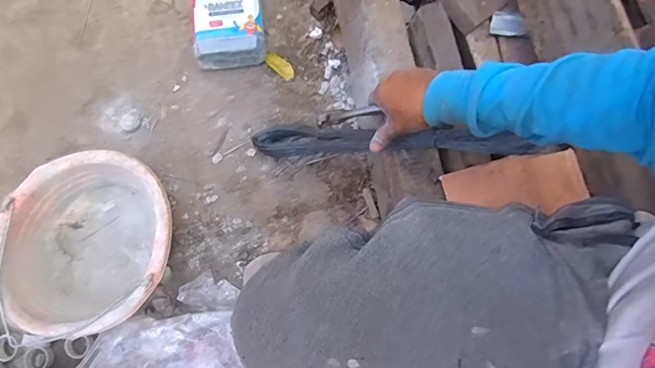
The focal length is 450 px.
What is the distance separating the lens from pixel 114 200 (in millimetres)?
691

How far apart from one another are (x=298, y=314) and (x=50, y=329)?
46.8cm

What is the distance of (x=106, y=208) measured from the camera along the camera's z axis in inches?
27.32

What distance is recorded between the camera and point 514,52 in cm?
77.4

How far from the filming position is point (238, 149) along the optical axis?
80.3 cm

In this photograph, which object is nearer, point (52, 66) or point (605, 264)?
point (605, 264)

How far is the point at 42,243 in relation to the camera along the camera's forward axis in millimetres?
648

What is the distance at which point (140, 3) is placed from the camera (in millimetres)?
866

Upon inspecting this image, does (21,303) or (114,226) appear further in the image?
(114,226)

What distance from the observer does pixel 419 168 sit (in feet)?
2.189

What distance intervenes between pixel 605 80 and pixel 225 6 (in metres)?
0.607

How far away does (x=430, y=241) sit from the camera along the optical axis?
0.342m

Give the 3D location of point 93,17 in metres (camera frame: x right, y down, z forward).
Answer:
(-0.452, -0.320, 0.845)

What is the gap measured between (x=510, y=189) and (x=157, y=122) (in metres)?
0.596

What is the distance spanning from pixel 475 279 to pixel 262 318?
161mm

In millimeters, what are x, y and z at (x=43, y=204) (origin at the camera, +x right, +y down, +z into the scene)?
(-418, 30, 624)

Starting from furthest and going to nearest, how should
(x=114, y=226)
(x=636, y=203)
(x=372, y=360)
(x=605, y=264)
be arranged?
1. (x=114, y=226)
2. (x=636, y=203)
3. (x=605, y=264)
4. (x=372, y=360)

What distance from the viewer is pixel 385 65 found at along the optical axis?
70.6 cm

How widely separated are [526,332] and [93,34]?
87.3 centimetres

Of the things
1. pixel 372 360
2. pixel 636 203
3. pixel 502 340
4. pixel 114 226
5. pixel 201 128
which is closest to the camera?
pixel 372 360

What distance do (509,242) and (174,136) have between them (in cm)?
61.6

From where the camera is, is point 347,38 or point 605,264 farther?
point 347,38

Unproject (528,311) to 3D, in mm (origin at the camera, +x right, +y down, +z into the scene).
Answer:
(153, 99, 353)
